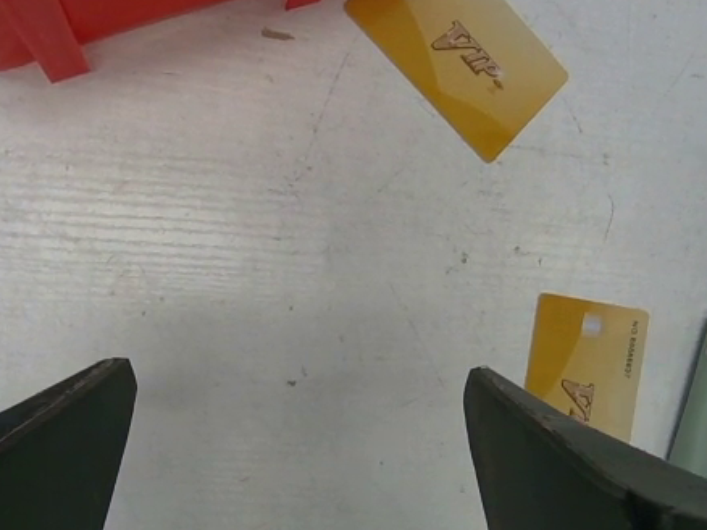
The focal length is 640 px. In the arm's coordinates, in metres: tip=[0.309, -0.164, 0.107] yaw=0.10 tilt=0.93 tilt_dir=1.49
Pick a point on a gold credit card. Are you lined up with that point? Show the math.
Gold credit card: at (426, 8)
Where the gripper would land, going straight down: (253, 356)
Gap right in the image ≈ 0.067 m
Gap up in the image ≈ 0.138 m
Image right, in the arm's axes = (cos(yaw), sin(yaw)) = (cos(0.10), sin(0.10)) = (0.995, 0.100)
Image up, in the arm's axes = (-sin(yaw), cos(yaw)) = (-0.100, 0.995)
Move = gap right × image right + gap up × image up = 0.067 × (0.995, 0.100) + 0.138 × (-0.100, 0.995) = (0.053, 0.144) m
Target = tip + move = (0.309, -0.164) + (0.053, 0.144) = (0.362, -0.020) m
Length of the move = √(0.053² + 0.144²) = 0.153 m
Lined up (within 0.02 m)? 0.153 ≥ 0.02, so no
